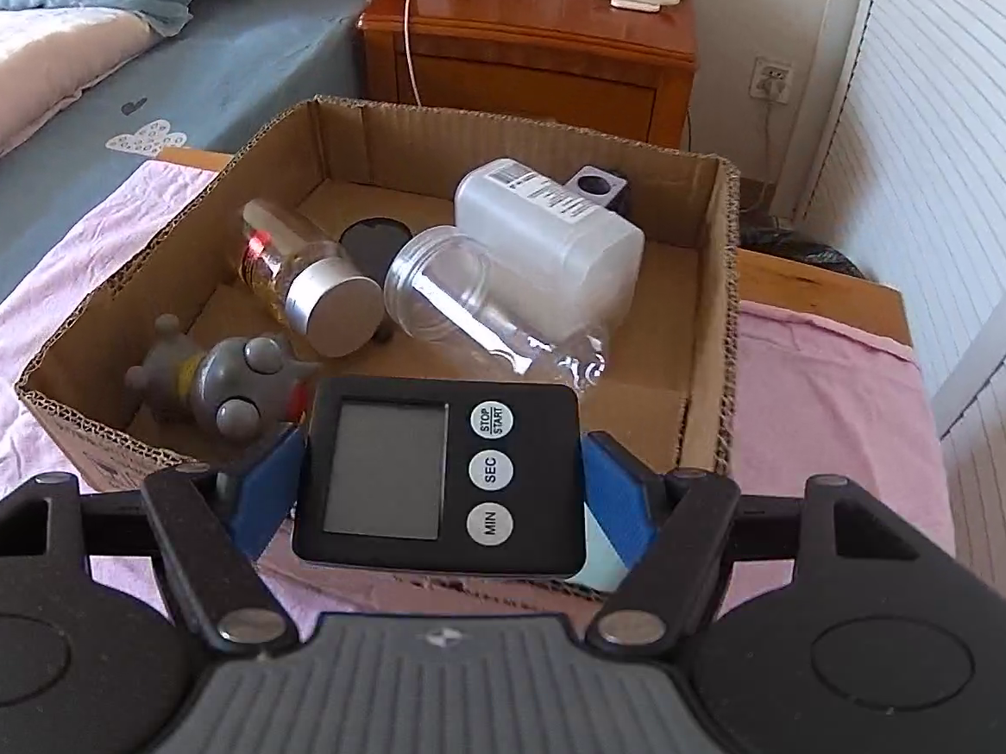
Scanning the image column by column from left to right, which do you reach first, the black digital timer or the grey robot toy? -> the grey robot toy
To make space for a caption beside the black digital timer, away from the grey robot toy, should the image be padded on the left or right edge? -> right
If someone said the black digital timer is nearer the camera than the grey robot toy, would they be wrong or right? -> right
